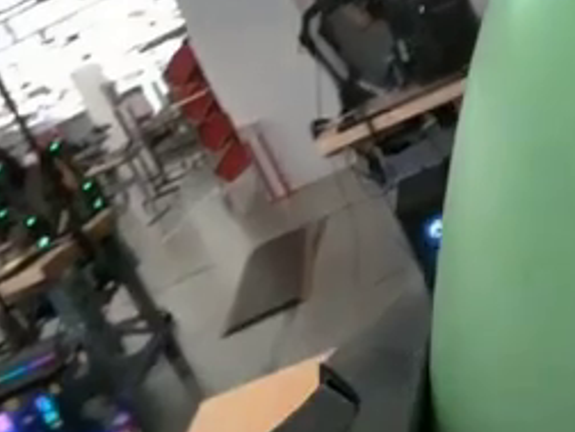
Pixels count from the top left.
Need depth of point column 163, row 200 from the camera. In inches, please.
about 187.3 in
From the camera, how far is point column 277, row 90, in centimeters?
about 481.0 cm
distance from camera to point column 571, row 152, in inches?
about 2.5 in
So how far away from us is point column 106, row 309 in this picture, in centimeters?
about 337.1 cm
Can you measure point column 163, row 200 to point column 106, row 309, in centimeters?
about 147.5 cm
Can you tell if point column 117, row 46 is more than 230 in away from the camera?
no
